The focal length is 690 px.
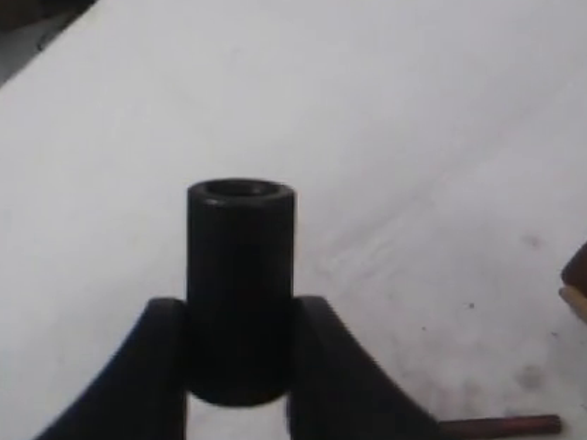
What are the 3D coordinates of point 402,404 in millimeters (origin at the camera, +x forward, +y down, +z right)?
(87, 22, 13)

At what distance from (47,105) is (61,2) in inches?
58.71

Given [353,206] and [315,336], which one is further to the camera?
[353,206]

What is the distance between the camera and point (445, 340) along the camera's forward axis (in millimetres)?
402

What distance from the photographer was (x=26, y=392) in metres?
0.509

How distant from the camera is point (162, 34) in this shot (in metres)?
0.612

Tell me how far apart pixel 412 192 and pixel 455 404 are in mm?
129

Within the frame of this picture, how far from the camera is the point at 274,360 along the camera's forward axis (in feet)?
0.376

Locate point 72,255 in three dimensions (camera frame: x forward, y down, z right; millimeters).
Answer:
(546, 29, -177)

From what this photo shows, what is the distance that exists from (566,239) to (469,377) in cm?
9.3

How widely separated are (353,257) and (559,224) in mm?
120

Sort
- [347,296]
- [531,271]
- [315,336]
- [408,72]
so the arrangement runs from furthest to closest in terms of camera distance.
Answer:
[408,72]
[347,296]
[531,271]
[315,336]

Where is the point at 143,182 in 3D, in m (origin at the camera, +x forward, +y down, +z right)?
(0.547, -0.030, -0.121)

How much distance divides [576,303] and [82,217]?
0.375 metres

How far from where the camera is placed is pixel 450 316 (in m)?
0.406

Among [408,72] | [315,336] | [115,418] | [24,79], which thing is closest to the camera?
[115,418]

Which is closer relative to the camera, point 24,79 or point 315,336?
point 315,336

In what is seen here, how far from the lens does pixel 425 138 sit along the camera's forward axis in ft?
1.503

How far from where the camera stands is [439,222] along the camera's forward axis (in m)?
0.431

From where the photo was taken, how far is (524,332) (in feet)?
1.271

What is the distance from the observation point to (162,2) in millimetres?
632

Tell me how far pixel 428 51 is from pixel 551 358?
0.724 ft

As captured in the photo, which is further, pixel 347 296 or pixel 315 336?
pixel 347 296
